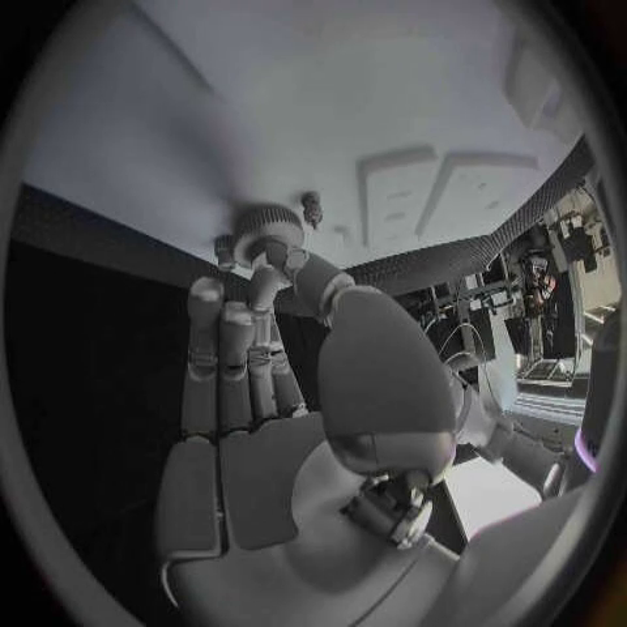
Depth of the surface at [384, 237] minus depth of the surface at [265, 144] (centimetres)? A rough figure will do. Say it as you would aloud. -> ten centimetres
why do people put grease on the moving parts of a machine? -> grease cuts down friction so the parts wear out more slowly.
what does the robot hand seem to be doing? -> handling a gear
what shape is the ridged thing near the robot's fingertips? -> round, like a disc
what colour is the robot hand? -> the robot hand is grey.
